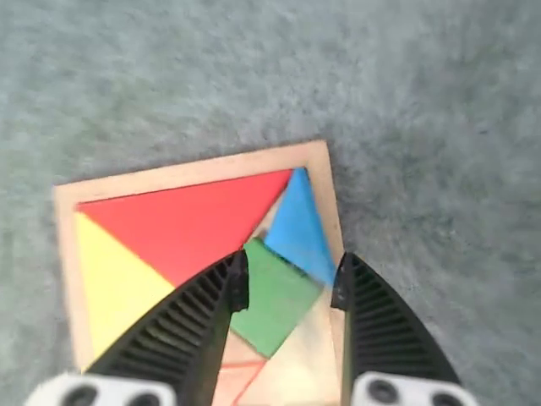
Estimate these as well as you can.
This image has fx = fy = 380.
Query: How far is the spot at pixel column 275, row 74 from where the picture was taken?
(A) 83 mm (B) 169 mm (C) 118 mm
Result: (B)
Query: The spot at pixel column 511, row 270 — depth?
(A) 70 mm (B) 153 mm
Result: (B)
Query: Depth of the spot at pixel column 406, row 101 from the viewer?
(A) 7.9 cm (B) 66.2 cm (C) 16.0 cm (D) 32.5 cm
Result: (C)
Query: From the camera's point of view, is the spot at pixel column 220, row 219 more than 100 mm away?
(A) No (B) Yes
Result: (B)
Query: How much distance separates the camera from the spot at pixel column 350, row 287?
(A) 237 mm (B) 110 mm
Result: (B)
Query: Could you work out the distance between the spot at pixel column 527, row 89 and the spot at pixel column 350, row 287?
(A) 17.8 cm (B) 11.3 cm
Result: (B)
